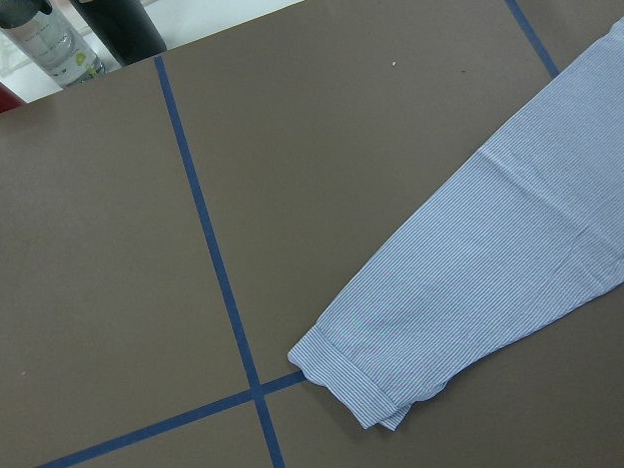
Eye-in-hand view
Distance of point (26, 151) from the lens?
Somewhere near 535mm.
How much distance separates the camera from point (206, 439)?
I'd estimate 431mm.
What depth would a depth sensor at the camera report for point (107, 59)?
It's 661mm away.
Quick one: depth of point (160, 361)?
Point (160, 361) sits about 455mm away.
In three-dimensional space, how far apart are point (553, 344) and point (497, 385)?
Around 64mm.
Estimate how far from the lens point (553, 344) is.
Point (553, 344) sits about 424mm away.
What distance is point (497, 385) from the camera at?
I'd say 419mm.
